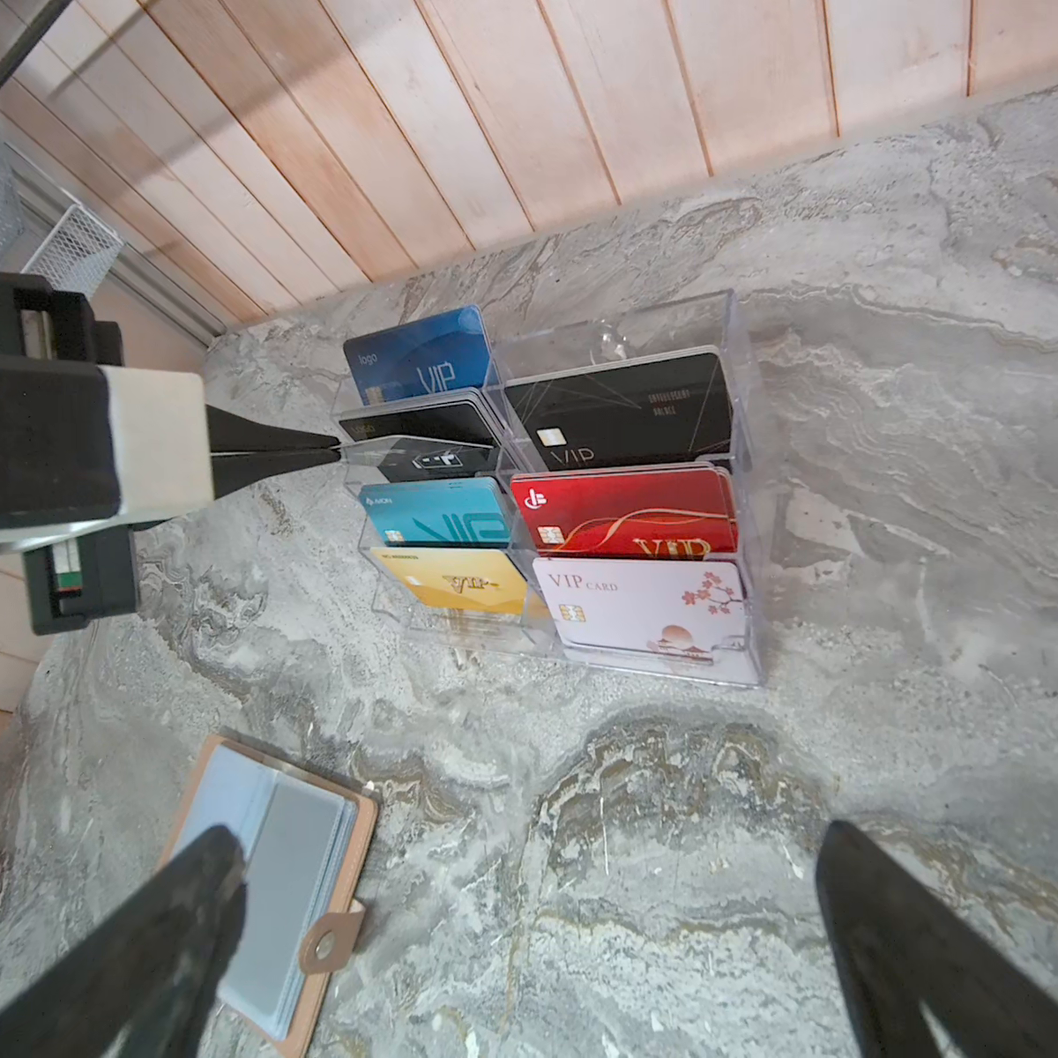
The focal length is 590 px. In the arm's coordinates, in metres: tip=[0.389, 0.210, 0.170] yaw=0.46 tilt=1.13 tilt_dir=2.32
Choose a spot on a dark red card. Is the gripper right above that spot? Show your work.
Dark red card: pixel (664, 512)
Going straight down, the gripper lands at: (751, 897)
Gap right in the picture ≈ 0.008 m (measured parallel to the ground, though from here the point appears left of the landing spot)
Gap up in the picture ≈ 0.112 m
Picture right, in the arm's axes = (cos(yaw), sin(yaw)) = (cos(0.46), sin(0.46)) = (0.896, 0.444)
Picture up, in the arm's axes = (-sin(yaw), cos(yaw)) = (-0.444, 0.896)
Move = gap right · picture right + gap up · picture up = 0.008 · (0.896, 0.444) + 0.112 · (-0.444, 0.896) = (-0.043, 0.104) m
Goal = tip + move = (0.389, 0.210) + (-0.043, 0.104) = (0.346, 0.314) m
Length of the move = √((-0.043)² + 0.104²) = 0.113 m
Lined up (within 0.02 m)? 0.113 ≥ 0.02, so no
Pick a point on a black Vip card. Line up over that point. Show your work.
Black Vip card: pixel (634, 413)
Going straight down, the gripper lands at: (751, 897)
Gap right in the picture ≈ 0.007 m (measured parallel to the ground, though from here the point appears left of the landing spot)
Gap up in the picture ≈ 0.144 m
Picture right, in the arm's axes = (cos(yaw), sin(yaw)) = (cos(0.46), sin(0.46)) = (0.896, 0.444)
Picture up, in the arm's axes = (-sin(yaw), cos(yaw)) = (-0.444, 0.896)
Move = gap right · picture right + gap up · picture up = 0.007 · (0.896, 0.444) + 0.144 · (-0.444, 0.896) = (-0.058, 0.132) m
Goal = tip + move = (0.389, 0.210) + (-0.058, 0.132) = (0.331, 0.342) m
Length of the move = √((-0.058)² + 0.132²) = 0.144 m
Lined up to begin with (within 0.02 m)? 0.144 ≥ 0.02, so no
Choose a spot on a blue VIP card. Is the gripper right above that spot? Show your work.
Blue VIP card: pixel (422, 358)
Going straight down, the gripper lands at: (751, 897)
Gap right in the picture ≈ -0.082 m
Gap up in the picture ≈ 0.199 m
Picture right, in the arm's axes = (cos(yaw), sin(yaw)) = (cos(0.46), sin(0.46)) = (0.896, 0.444)
Picture up, in the arm's axes = (-sin(yaw), cos(yaw)) = (-0.444, 0.896)
Move = gap right · picture right + gap up · picture up = -0.082 · (0.896, 0.444) + 0.199 · (-0.444, 0.896) = (-0.162, 0.142) m
Goal = tip + move = (0.389, 0.210) + (-0.162, 0.142) = (0.227, 0.352) m
Length of the move = √((-0.162)² + 0.142²) = 0.215 m
Lined up (within 0.02 m)? 0.215 ≥ 0.02, so no
